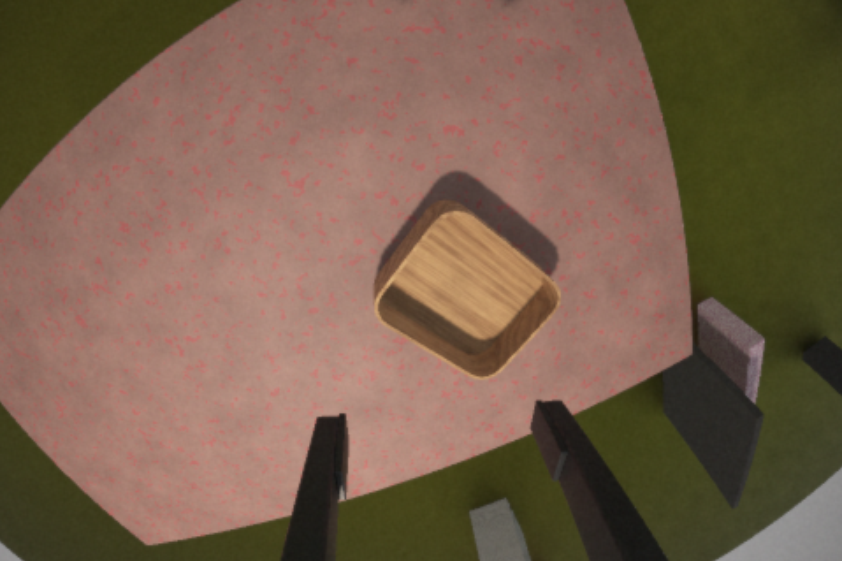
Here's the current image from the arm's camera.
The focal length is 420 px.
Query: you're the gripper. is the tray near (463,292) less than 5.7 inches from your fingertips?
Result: No.
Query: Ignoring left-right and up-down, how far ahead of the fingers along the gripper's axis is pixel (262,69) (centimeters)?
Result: Around 26.8 centimeters forward.
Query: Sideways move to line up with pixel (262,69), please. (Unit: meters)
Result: Something like 0.114 meters to the left.
